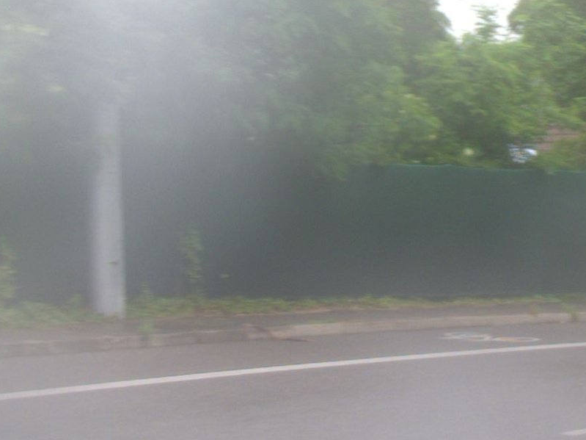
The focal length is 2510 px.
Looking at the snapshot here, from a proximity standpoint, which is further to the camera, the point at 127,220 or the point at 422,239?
the point at 422,239

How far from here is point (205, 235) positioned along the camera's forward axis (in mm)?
28041

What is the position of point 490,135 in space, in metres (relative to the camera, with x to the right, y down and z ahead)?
(2.70, -1.15, 34.44)

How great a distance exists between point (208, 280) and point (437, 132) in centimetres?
376

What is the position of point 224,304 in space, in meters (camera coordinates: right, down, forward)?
(-0.77, 0.93, 28.13)

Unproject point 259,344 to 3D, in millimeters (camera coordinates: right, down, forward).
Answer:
(-335, 1251, 25328)

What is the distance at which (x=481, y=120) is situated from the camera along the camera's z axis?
33.5 m

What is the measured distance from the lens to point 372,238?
102 ft

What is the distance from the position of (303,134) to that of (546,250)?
567cm

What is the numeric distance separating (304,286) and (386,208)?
204cm

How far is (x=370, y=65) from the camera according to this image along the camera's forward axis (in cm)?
2890

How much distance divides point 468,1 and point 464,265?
4.69m

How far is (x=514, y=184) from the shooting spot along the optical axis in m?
33.4

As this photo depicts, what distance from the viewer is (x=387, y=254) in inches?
1224

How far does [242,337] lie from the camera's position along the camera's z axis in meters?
25.8

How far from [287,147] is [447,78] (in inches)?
199

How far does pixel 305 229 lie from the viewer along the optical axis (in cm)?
2996

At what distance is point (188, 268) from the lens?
27.7m

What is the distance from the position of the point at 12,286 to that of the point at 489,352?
4.99 meters
